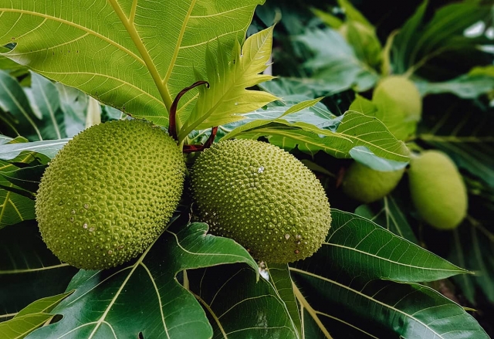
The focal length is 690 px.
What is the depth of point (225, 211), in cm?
68.2
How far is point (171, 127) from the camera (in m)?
0.729
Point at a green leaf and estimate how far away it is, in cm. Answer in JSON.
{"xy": [334, 140], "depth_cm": 75.5}
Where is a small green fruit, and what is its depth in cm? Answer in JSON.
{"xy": [109, 193], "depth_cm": 63.0}
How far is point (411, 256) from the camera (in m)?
0.732
